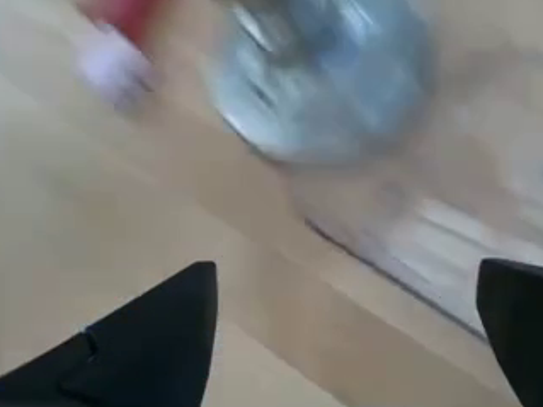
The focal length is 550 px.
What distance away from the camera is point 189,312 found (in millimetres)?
87

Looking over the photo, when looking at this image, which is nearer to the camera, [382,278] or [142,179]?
[382,278]

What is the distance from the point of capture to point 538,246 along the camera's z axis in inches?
10.79

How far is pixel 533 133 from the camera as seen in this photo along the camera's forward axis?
29.1 centimetres

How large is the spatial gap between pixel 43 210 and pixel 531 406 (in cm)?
37.0

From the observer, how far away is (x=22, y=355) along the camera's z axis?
368 mm

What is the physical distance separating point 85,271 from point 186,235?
0.246 ft

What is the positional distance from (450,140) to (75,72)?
0.929ft

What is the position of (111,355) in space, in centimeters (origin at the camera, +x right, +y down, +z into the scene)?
(-1.9, 1.8, 6.8)

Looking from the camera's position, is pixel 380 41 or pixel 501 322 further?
pixel 380 41

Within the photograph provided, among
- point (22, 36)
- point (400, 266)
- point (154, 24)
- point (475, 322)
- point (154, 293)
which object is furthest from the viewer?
point (22, 36)

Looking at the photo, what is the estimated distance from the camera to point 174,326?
80 mm

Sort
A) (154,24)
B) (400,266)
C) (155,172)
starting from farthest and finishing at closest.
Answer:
1. (154,24)
2. (155,172)
3. (400,266)

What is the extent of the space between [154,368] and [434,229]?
246 millimetres

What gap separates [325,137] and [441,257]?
90mm

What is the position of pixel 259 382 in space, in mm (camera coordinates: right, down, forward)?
(-6, 99, 307)

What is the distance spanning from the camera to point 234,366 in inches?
12.41

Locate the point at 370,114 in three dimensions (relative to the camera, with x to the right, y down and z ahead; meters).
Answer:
(0.053, -0.047, 0.291)

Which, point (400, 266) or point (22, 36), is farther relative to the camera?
point (22, 36)

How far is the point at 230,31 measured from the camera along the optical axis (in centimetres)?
34.0

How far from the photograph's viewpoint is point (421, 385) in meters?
0.277

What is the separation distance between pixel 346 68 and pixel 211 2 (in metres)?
0.153

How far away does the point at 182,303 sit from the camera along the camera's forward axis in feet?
0.277
